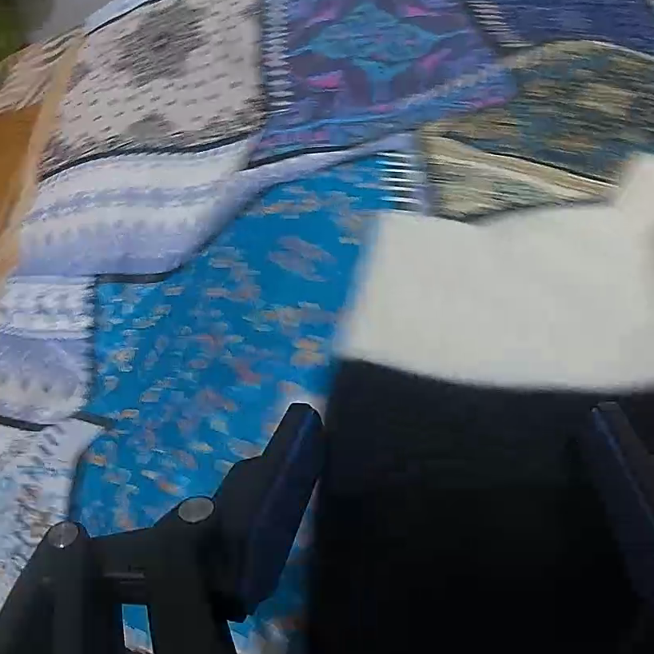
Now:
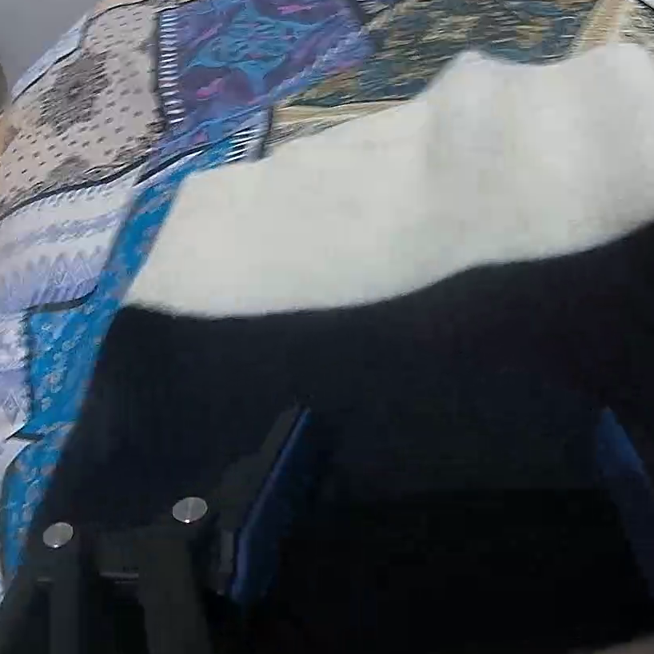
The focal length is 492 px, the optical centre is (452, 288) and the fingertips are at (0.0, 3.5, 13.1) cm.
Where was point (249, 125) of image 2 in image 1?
[395, 145]
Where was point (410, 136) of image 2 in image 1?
[625, 242]
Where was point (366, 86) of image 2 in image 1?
[528, 141]
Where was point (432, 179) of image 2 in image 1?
[647, 289]
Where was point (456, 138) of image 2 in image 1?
out of view
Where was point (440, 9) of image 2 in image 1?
[587, 68]
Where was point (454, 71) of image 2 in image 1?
[644, 174]
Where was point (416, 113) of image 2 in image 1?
[629, 220]
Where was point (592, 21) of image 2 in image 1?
out of view
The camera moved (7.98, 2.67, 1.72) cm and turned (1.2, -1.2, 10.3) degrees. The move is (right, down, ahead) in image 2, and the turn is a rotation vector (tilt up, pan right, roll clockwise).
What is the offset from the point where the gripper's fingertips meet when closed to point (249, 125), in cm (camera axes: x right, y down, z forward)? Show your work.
In image 1: (395, 145)
Lens distortion: too large to triangulate
Depth ~ 26.0 cm
Right of the camera ~ -11.9 cm
Down from the camera ~ -9.6 cm
Offset = (right, down, depth) - fingertips = (-11.9, -9.6, 26.0) - (0.0, 3.5, 13.1) = (-11.9, -13.1, 12.9) cm
Between the fingers? no
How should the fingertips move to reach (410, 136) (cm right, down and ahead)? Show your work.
In image 1: (625, 242)
Lens distortion: small
With the camera's turn undone = (625, 242) rotated by (-1.2, 1.2, -10.3) degrees = (626, 221)
Parallax in x = 626 - 410 = 216 px
Pixels from centre = 626 - 452 = 174 px
Depth = (focal length * move right - pixels from centre * move ahead) / parallax = (492 * 7.98 - 174 * 1.72) / 216 = (3926.16 - 299.28) / 216 = 3626.88 / 216 = 16.8 cm
Right of the camera ~ -1.5 cm
Down from the camera ~ -5.4 cm
Offset = (right, down, depth) - fingertips = (-1.5, -5.4, 16.8) - (0.0, 3.5, 13.1) = (-1.5, -8.9, 3.7) cm
Between the fingers? no
